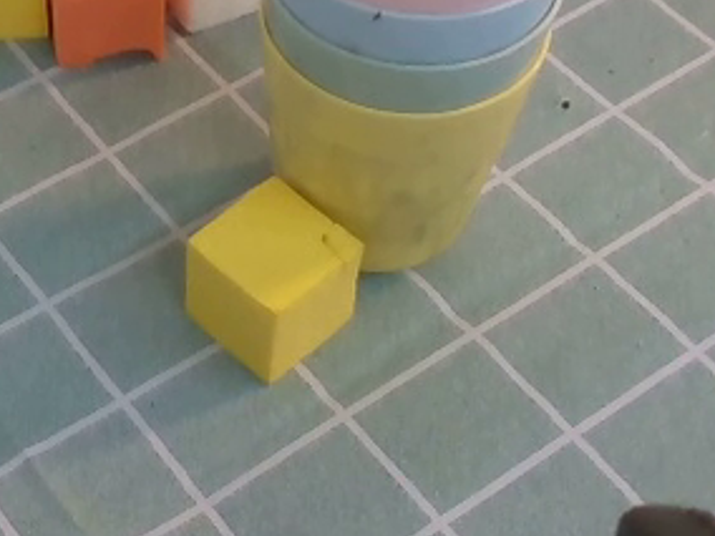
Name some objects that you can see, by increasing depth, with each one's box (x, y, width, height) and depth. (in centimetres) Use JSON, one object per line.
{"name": "yellow cup", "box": [262, 25, 289, 247], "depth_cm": 41.7}
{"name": "yellow cube", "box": [186, 179, 177, 203], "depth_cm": 42.1}

